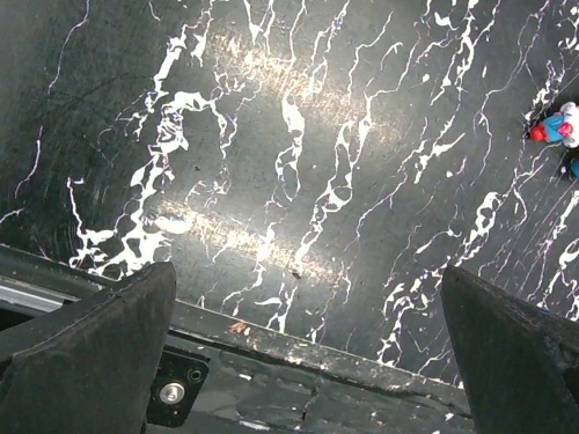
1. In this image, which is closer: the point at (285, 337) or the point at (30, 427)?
the point at (30, 427)
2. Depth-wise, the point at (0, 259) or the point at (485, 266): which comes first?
the point at (0, 259)
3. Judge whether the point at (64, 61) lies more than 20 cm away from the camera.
yep
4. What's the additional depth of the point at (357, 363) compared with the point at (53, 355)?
around 36.4 cm
